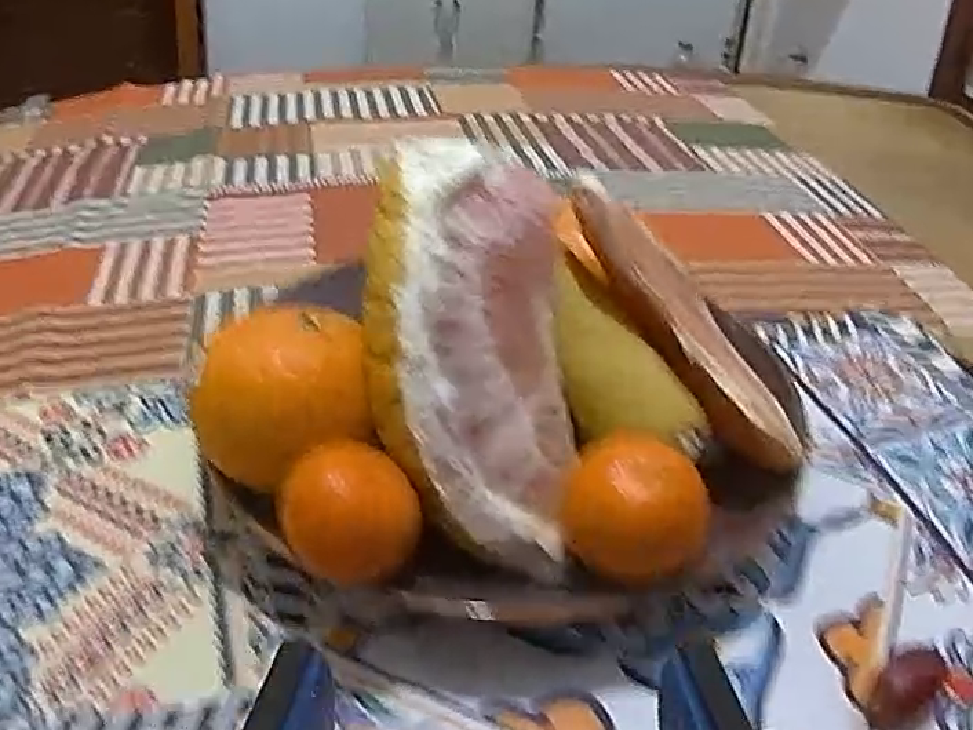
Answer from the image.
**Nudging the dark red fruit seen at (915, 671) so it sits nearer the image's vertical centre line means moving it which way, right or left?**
Left

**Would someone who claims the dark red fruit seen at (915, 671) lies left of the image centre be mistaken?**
Yes

